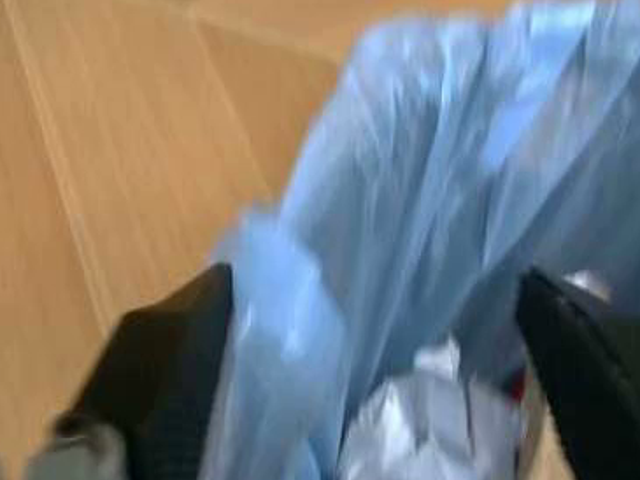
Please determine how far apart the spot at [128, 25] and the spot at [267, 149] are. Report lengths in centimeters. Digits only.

17.0

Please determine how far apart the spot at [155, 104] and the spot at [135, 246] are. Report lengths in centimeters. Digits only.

10.6

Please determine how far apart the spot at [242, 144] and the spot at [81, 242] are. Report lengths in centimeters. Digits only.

13.8

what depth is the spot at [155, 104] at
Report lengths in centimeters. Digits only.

49.5

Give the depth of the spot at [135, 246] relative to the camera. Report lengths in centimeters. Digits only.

43.9

